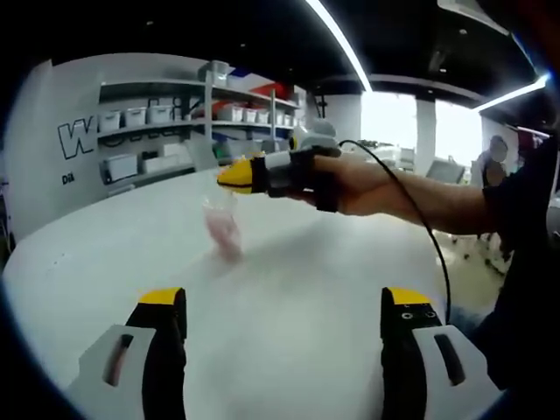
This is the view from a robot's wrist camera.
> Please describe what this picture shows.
A person's hand holds a yellow-tipped device with a cable beside a transparent, pinkish item above a white surface, with gripper fingers in the foreground and storage shelves behind.
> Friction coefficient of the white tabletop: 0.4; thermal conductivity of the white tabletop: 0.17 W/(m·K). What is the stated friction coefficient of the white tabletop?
The stated friction coefficient of the white tabletop is 0.4.
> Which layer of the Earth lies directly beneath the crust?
The mantle
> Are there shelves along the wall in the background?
Yes, there are shelves along the wall in the background.
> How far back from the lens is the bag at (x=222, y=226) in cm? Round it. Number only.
22
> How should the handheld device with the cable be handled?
It should be held firmly by its grip, with care taken not to pull or snag the cable.
